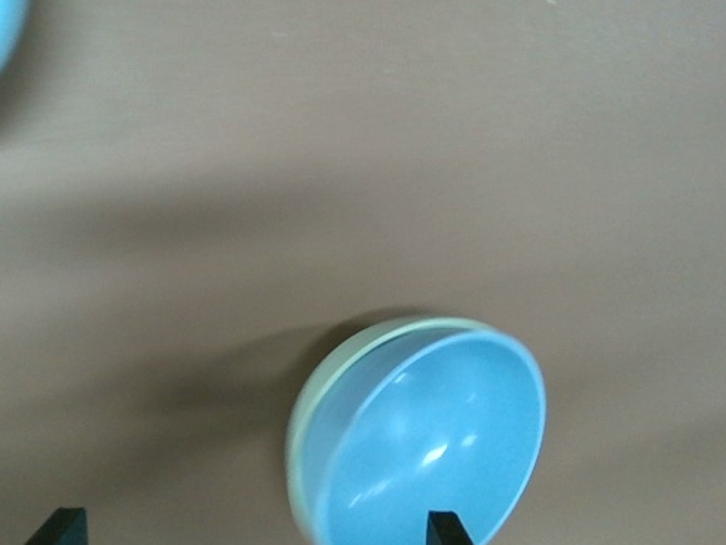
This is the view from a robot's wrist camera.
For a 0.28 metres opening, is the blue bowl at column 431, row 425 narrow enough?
Yes.
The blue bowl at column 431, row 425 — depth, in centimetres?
32.1 centimetres.
